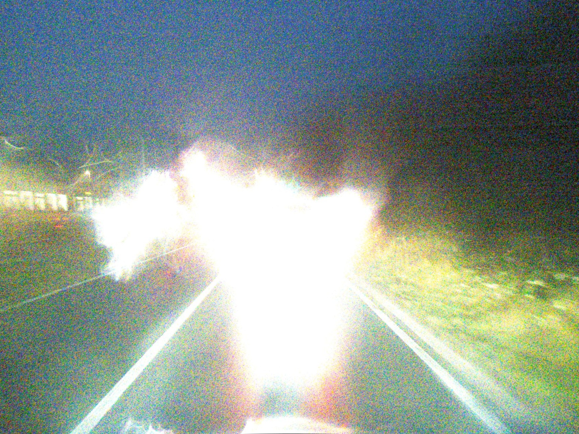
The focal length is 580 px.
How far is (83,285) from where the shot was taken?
43.0 ft

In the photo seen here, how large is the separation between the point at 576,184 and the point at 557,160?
2.47 feet

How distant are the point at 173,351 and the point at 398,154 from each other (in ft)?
93.4

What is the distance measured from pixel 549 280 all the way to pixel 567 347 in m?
3.06

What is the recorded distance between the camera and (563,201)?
45.3 feet

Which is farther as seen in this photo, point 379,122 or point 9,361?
point 379,122

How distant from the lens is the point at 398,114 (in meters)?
38.3

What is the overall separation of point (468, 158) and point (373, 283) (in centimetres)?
850

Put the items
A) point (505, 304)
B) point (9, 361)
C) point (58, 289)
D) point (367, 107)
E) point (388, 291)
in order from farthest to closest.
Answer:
point (367, 107)
point (58, 289)
point (388, 291)
point (505, 304)
point (9, 361)

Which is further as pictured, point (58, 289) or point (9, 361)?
point (58, 289)

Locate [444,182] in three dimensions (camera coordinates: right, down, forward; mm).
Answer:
(5214, -1110, 19634)

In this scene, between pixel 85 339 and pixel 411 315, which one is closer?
pixel 85 339

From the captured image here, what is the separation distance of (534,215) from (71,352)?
466 inches

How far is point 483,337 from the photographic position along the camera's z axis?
255 inches

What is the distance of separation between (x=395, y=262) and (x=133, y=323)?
341 inches

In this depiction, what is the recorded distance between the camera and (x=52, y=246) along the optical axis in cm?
2290

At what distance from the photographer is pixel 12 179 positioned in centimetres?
3233

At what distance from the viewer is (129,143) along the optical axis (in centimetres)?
3030

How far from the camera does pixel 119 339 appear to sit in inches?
282

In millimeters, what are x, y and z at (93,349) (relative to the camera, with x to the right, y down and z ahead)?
(-2242, 1436, 6672)

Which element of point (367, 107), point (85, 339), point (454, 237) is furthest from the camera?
point (367, 107)

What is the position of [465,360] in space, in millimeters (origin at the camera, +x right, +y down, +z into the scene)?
(1773, 1375, 5876)

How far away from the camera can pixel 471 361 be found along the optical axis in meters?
5.72
